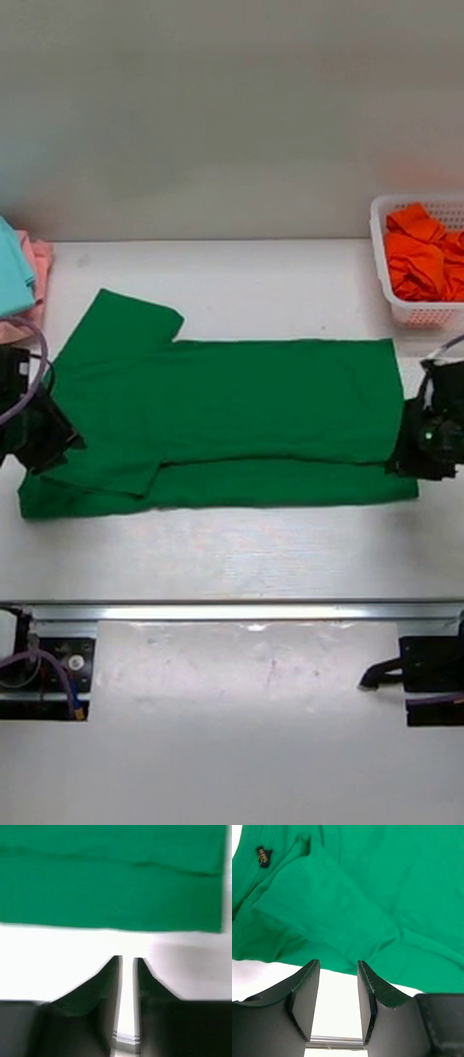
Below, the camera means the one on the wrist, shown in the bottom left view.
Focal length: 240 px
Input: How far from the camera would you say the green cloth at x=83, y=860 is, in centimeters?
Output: That's 22.3 cm.
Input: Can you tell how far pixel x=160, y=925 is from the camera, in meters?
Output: It's roughly 0.220 m from the lens.
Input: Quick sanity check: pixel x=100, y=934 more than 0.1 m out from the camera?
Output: Yes.
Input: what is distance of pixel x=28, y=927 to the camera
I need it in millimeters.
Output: Maybe 286 mm.
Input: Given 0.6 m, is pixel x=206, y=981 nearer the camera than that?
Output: Yes.
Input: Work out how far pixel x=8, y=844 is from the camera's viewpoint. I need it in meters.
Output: 0.248 m.
